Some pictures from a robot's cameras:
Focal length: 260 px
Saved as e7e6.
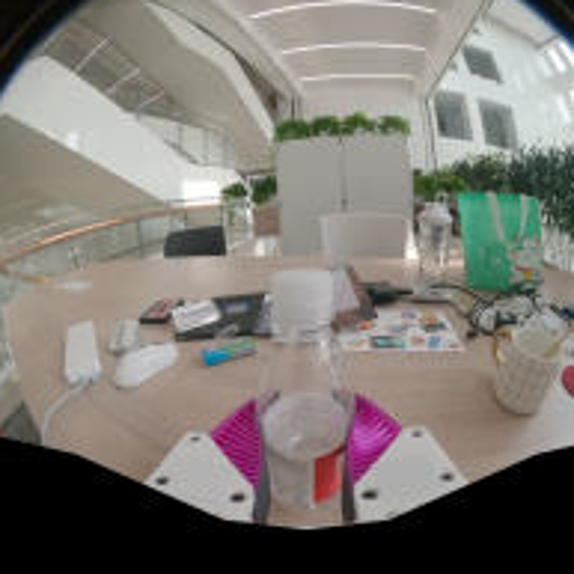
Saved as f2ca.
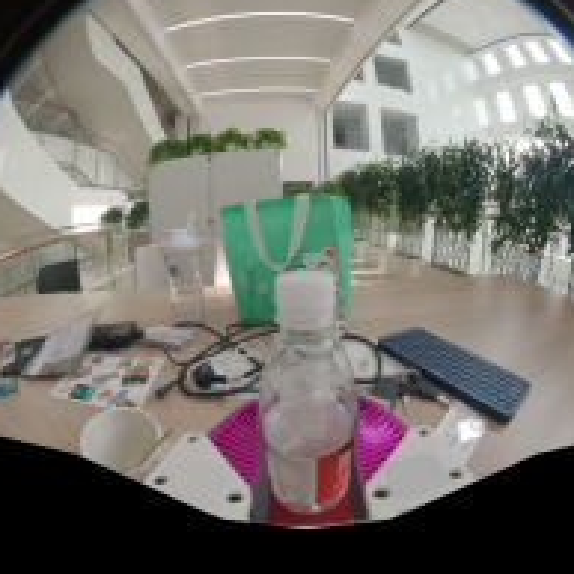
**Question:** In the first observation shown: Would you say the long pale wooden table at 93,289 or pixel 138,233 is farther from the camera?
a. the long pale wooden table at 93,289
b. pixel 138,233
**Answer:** b

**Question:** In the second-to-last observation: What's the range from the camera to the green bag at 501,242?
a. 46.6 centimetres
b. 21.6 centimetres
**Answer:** a

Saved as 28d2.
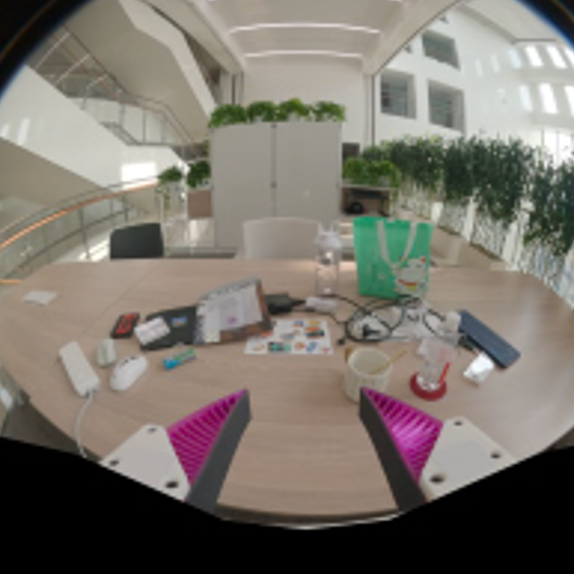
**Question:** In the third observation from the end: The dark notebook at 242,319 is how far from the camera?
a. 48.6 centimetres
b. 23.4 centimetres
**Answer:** a

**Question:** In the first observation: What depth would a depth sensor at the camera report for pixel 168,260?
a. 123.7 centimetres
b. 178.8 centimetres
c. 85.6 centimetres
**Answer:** a

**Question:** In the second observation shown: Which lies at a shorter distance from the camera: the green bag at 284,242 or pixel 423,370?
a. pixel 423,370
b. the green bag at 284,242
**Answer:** a

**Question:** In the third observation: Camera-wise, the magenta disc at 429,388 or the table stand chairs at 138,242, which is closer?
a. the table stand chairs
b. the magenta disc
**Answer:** b

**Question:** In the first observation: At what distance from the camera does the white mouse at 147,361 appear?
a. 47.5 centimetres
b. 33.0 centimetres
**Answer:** b

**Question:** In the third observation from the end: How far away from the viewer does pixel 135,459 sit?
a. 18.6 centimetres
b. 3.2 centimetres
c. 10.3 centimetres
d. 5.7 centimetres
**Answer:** a

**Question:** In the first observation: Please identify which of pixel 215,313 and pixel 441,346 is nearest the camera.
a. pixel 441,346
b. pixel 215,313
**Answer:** a

